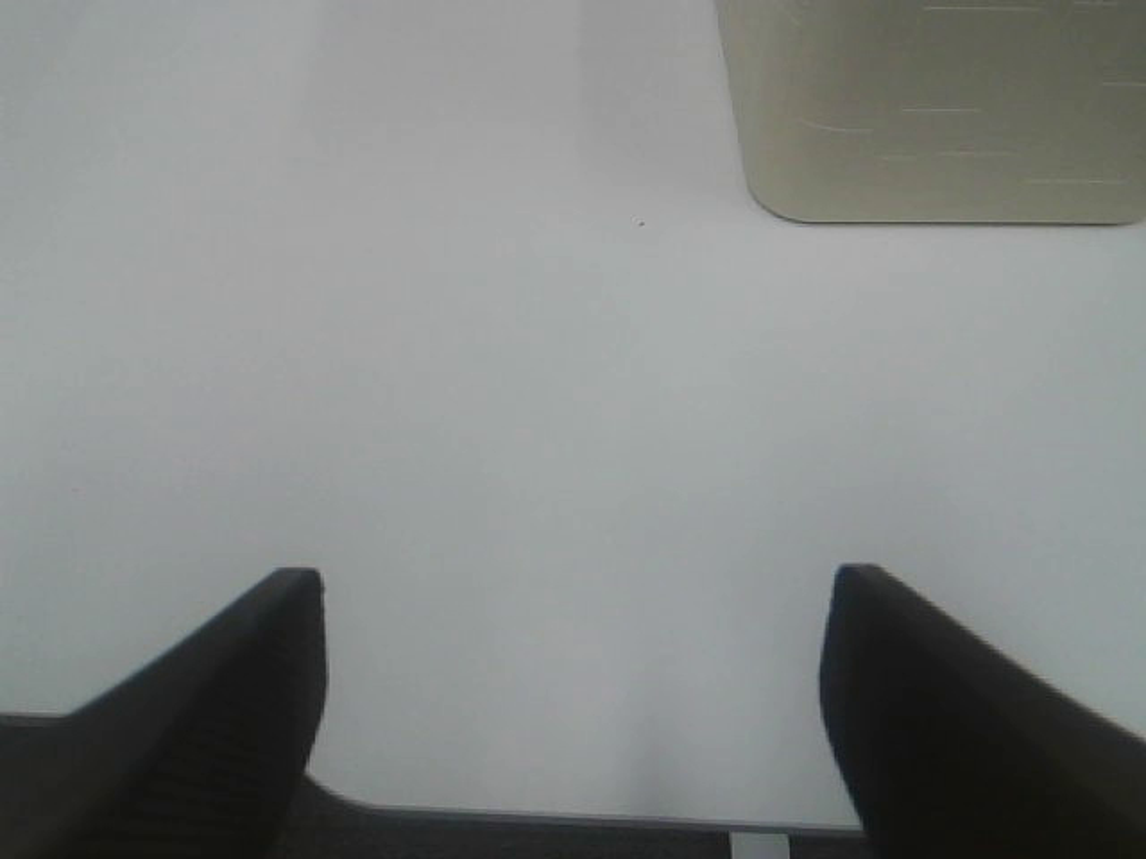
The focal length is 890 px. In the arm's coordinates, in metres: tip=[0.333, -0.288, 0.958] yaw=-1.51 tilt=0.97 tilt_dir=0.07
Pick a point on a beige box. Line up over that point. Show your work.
Beige box: pixel (996, 111)
Spot straight below the gripper: (570, 858)
Gap right in the picture ~ 0.184 m
Gap up in the picture ~ 0.276 m
Picture right, in the arm's axes = (cos(yaw), sin(yaw)) = (cos(-1.51), sin(-1.51)) = (0.061, -0.998)
Picture up, in the arm's axes = (-sin(yaw), cos(yaw)) = (0.998, 0.061)
Move = gap right * picture right + gap up * picture up = 0.184 * (0.061, -0.998) + 0.276 * (0.998, 0.061) = (0.287, -0.167) m
New position = tip + move = (0.333, -0.288) + (0.287, -0.167) = (0.620, -0.455) m
Length of the move = sqrt(0.287**2 + (-0.167)**2) = 0.332 m
Already lined up (within 0.02 m)? 0.332 >= 0.02, so no
